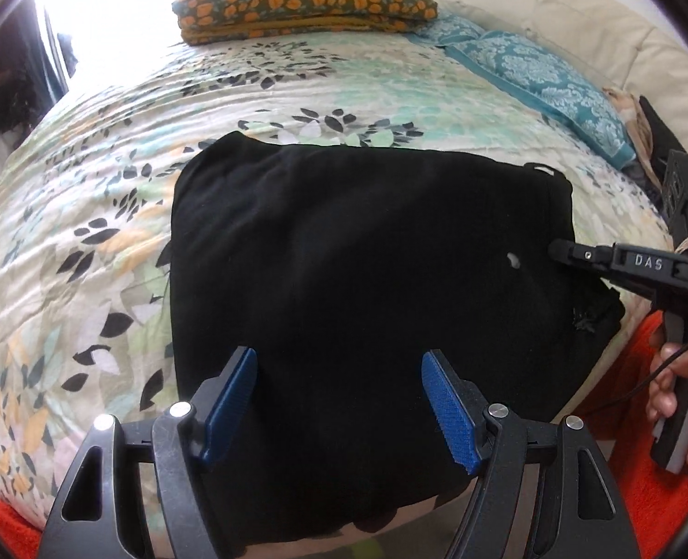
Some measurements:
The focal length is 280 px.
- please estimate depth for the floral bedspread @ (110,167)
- Approx. 261 millimetres
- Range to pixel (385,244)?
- Approx. 154 millimetres
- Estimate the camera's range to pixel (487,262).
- Approx. 160 millimetres
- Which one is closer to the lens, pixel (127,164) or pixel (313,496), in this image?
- Pixel (313,496)
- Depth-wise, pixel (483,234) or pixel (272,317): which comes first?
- Pixel (272,317)
